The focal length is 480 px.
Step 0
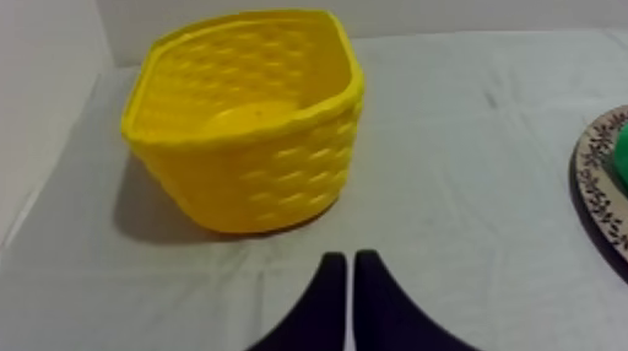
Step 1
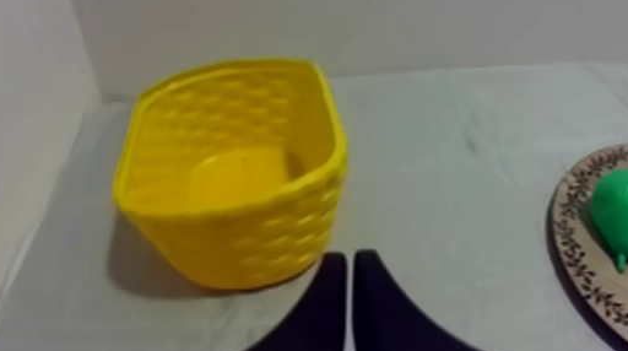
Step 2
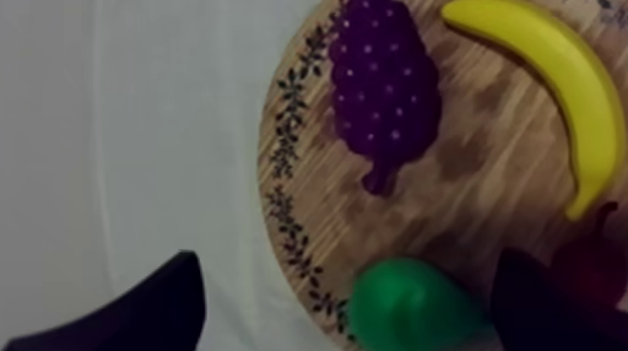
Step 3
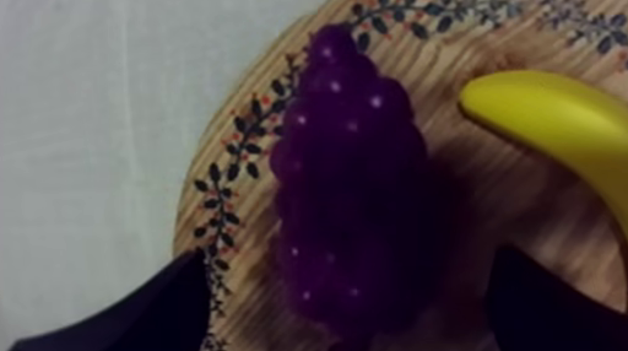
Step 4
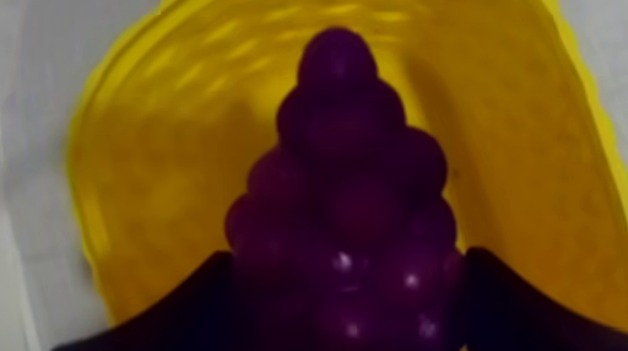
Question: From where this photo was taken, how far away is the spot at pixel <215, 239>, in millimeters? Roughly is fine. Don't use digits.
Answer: Two hundred forty-seven millimetres.

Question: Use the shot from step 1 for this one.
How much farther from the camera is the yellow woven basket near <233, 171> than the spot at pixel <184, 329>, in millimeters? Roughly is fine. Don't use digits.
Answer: One hundred fifty-four millimetres.

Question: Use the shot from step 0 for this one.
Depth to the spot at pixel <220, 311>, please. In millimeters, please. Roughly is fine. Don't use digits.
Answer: Three hundred forty-one millimetres.

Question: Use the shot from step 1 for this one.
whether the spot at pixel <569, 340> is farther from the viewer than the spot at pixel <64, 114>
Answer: No.

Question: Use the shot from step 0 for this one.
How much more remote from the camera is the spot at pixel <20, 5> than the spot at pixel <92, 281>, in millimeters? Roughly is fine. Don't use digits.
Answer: Eighty-three millimetres.

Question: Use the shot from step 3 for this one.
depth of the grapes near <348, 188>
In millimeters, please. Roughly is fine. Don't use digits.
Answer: One hundred sixty-four millimetres.

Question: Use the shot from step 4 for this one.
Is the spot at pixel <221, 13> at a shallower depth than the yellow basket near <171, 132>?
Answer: Yes.

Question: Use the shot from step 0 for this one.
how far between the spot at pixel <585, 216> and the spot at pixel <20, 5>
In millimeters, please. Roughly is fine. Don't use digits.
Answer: Six hundred forty millimetres.

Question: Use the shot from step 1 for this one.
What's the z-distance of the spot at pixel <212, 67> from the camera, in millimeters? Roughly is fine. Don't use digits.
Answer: Five hundred six millimetres.

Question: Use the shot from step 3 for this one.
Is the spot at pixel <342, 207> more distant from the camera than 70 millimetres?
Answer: Yes.

